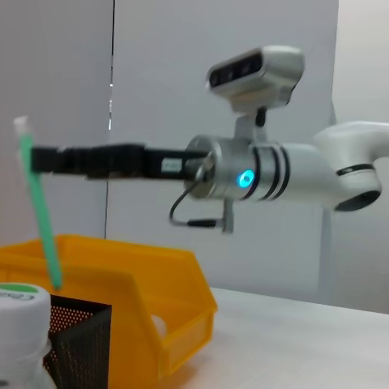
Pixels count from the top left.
The spot at x=128, y=254 sits 592 millimetres from the camera.
In this image, the depth of the spot at x=20, y=357 is roughly 182 millimetres.
Judging by eye, the spot at x=375, y=268 is 1590 millimetres from the camera.
The camera's distance to the spot at x=166, y=295 is greater than its distance to the pen holder at pixel x=82, y=341 by 231 millimetres.
